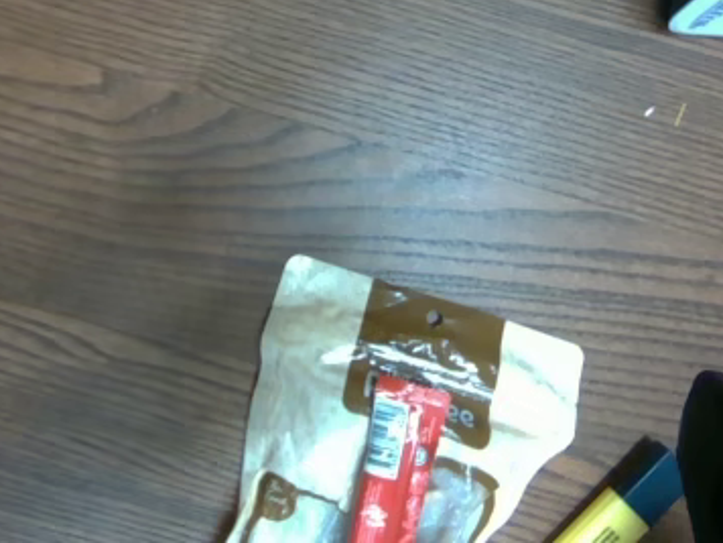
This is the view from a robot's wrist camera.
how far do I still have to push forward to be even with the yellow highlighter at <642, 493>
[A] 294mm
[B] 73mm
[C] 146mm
[C]
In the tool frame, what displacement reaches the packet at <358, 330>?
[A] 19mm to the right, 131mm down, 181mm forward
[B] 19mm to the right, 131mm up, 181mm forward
[A]
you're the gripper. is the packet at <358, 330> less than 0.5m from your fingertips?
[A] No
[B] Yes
[B]
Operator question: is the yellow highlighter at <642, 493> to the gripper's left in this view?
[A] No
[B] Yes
[A]
